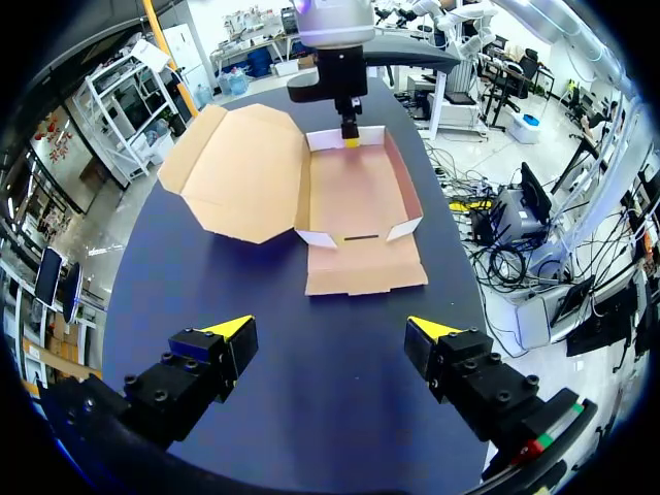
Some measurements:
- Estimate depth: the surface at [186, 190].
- The camera is 189 millimetres from the surface at [186, 190].
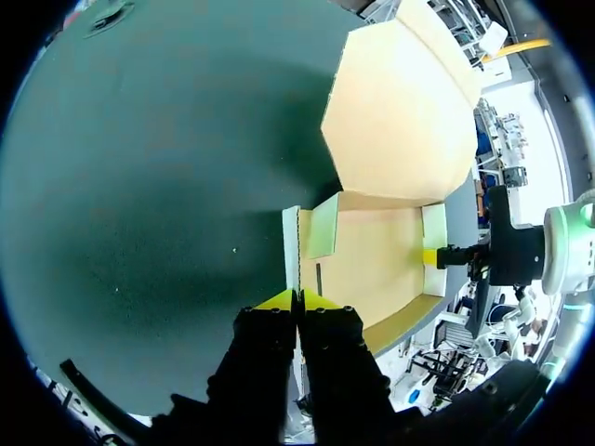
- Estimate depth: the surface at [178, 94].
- The camera is 117 millimetres from the surface at [178, 94].
